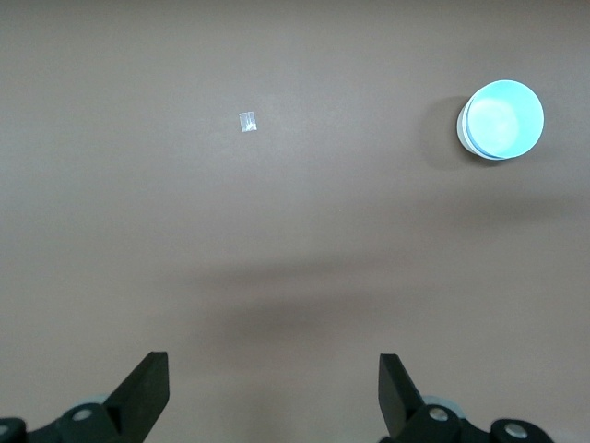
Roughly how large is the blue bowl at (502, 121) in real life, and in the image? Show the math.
Real size ≈ 12.4 cm
Edge pixels: (473, 94), (529, 149)
Size in pixels = sqrt((529 - 473)^2 + (149 - 94)^2) = 78 px
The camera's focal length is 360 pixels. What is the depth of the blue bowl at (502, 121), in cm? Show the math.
Depth = focal length * real size / size in pixels = 360 * 12.4 / 78 = 57.2 cm
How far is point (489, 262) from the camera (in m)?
0.623
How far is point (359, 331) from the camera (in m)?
0.632
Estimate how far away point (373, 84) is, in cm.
58.1
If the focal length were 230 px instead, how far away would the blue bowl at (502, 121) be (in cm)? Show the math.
Depth = focal length * real size / size in pixels = 230 * 12.4 / 78 = 36.6 cm
